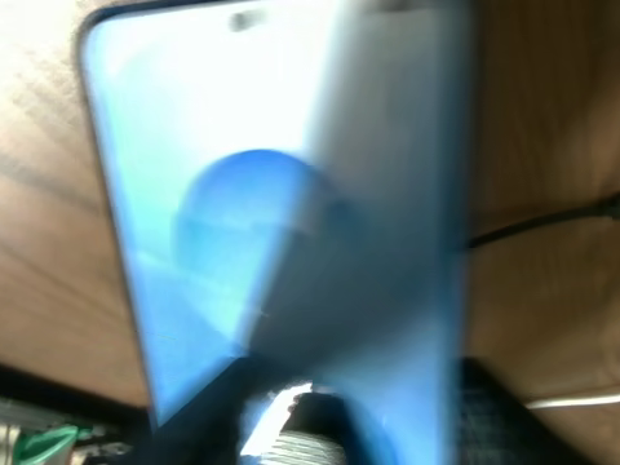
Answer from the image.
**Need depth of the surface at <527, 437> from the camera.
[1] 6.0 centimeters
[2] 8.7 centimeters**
[1] 6.0 centimeters

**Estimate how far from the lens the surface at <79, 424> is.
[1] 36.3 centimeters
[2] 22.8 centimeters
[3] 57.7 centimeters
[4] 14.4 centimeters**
[1] 36.3 centimeters

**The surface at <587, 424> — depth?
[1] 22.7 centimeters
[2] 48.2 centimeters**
[2] 48.2 centimeters

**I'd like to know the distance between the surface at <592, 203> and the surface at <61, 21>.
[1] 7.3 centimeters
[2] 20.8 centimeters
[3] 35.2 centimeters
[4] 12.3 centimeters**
[2] 20.8 centimeters

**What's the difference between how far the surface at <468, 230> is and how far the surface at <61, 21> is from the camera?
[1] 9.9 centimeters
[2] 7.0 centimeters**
[2] 7.0 centimeters

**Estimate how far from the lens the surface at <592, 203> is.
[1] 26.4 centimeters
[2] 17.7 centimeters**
[2] 17.7 centimeters

